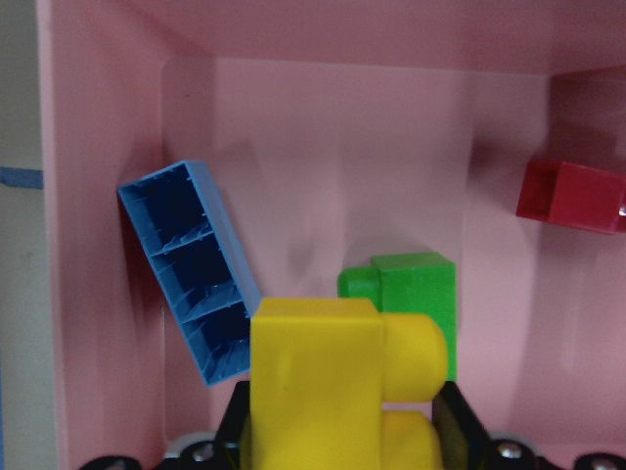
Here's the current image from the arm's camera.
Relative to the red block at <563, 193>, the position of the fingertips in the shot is lower.
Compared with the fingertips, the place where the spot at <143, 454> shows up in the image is lower.
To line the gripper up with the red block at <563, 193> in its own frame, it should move 110 millimetres to the right and 71 millimetres up.
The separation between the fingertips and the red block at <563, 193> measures 150 millimetres.
